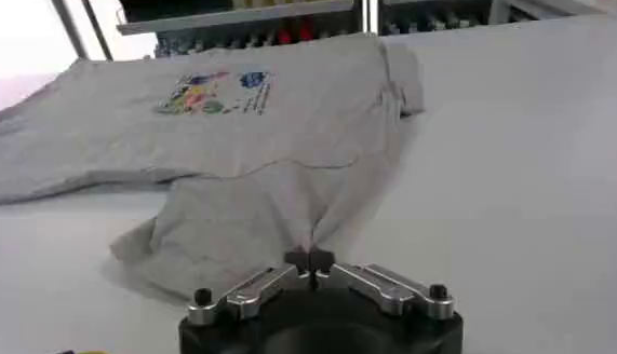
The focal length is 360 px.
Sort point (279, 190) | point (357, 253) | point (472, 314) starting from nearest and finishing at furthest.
point (472, 314), point (357, 253), point (279, 190)

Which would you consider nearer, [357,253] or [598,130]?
[357,253]

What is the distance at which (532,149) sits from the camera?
0.303 meters

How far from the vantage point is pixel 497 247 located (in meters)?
0.224

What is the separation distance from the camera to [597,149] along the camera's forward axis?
29.3cm

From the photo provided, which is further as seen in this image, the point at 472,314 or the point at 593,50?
the point at 593,50

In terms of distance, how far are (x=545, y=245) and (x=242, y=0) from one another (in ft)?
4.271

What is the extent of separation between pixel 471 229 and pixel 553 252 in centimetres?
4.7

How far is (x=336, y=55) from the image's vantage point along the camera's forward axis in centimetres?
53.6

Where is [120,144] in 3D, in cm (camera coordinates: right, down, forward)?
(-20.5, -3.6, 38.4)

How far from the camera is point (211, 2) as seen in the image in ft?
4.287

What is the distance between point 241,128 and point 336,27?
120.0 centimetres

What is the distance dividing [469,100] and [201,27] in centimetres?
140.9

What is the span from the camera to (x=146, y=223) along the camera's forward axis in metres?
0.268

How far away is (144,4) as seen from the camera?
4.355 feet

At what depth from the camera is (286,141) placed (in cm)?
35.6

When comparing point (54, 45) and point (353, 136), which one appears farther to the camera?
point (54, 45)

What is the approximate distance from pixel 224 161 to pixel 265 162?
0.137 ft

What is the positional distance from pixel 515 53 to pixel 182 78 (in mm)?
471

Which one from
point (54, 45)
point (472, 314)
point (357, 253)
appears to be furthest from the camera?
point (54, 45)

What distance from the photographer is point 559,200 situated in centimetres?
25.2

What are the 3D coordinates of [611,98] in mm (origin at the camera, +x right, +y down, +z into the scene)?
(298, -77, 358)

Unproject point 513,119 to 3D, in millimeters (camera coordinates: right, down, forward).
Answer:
(195, -55, 344)
